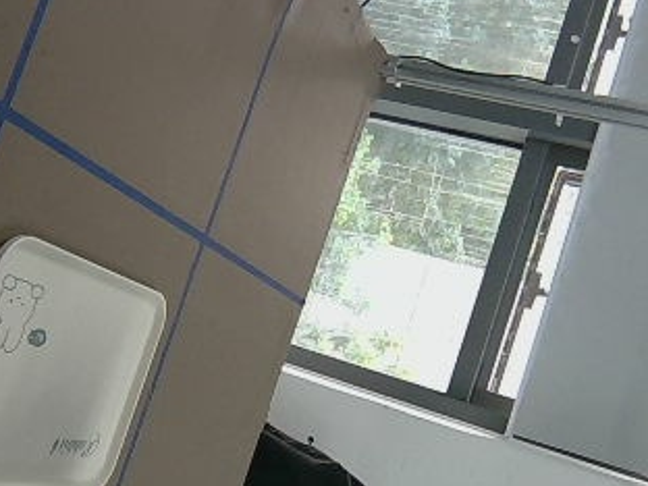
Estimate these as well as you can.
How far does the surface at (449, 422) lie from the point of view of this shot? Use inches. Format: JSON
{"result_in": 101.6}
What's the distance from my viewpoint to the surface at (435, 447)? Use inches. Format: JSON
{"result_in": 99.0}
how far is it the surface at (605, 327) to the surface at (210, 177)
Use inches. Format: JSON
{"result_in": 67.9}
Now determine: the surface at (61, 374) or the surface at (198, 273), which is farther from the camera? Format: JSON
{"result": "surface at (198, 273)"}
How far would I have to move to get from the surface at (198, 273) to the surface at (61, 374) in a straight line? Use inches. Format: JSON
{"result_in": 10.0}
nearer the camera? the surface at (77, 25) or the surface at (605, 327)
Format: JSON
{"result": "surface at (77, 25)"}
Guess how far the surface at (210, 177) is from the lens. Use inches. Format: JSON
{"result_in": 42.1}
